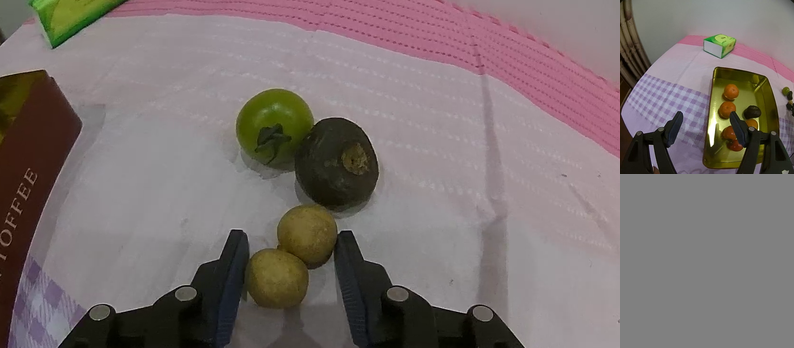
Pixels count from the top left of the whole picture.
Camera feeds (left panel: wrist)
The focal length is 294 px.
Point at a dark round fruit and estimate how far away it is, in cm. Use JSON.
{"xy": [336, 162], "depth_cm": 12.4}
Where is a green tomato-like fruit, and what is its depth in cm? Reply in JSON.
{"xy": [275, 126], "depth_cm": 13.1}
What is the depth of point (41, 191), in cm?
13.6
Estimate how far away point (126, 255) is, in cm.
12.5
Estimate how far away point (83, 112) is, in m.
0.183
